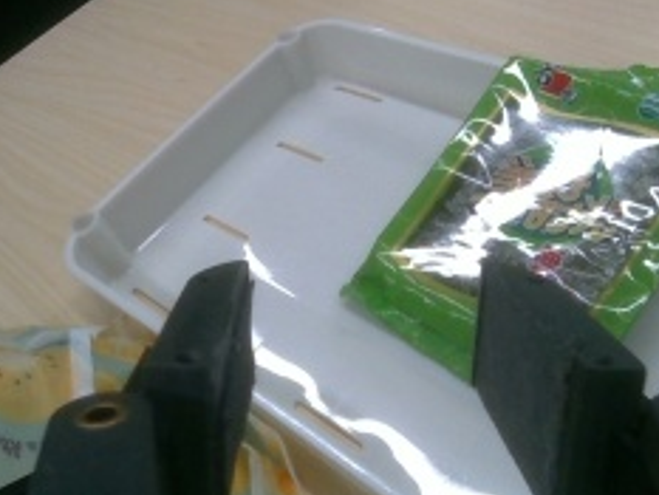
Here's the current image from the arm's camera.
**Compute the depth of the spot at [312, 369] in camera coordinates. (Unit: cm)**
26.6 cm

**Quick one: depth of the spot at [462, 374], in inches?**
9.7 in

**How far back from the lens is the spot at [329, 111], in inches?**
14.5 in

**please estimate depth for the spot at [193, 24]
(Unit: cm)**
47.5 cm

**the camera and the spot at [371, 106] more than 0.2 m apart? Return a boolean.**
true

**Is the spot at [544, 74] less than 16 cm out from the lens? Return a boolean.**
false

